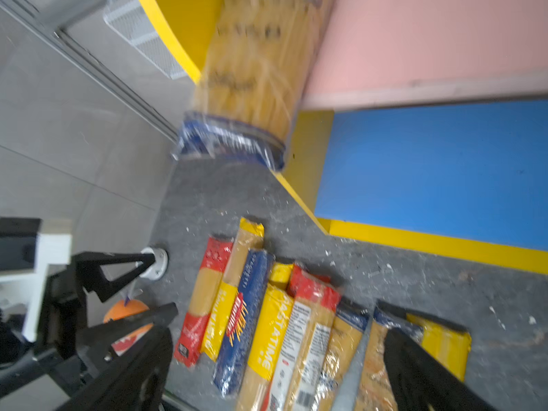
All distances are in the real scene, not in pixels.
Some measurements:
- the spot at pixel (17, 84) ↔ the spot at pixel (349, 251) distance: 84.6 centimeters
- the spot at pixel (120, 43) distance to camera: 59.4 centimeters
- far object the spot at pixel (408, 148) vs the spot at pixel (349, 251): The spot at pixel (349, 251)
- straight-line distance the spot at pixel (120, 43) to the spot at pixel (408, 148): 71.5 centimeters
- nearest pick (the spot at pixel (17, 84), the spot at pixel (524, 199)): The spot at pixel (524, 199)
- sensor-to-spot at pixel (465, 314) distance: 38.6 centimeters
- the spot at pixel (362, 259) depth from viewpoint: 48.2 centimeters
